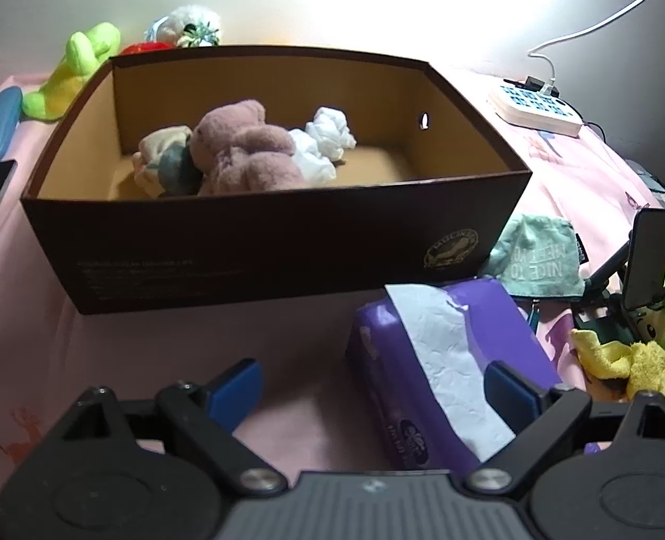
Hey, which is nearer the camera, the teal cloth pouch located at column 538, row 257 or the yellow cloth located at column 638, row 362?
The yellow cloth, it seems.
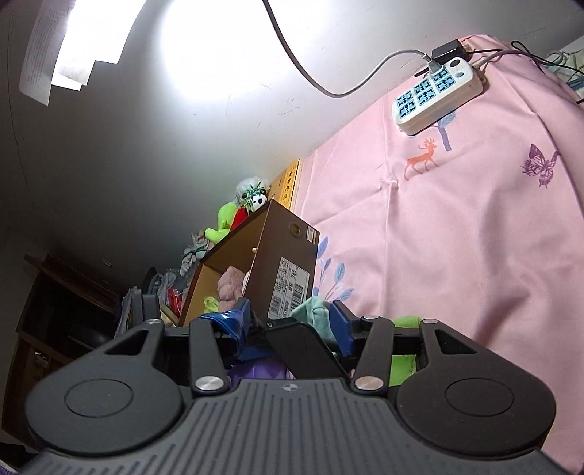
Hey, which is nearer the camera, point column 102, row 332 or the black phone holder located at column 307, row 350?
The black phone holder located at column 307, row 350, it seems.
